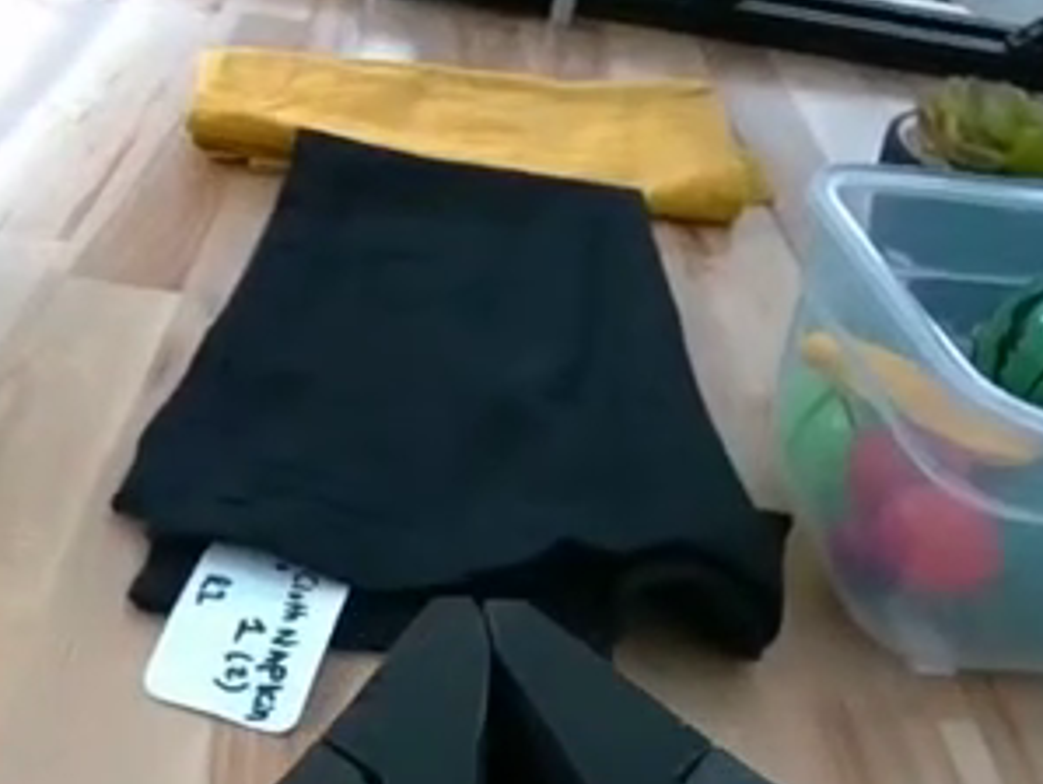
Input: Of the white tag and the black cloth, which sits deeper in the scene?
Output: the black cloth
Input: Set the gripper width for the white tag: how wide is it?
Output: 3.6 centimeters
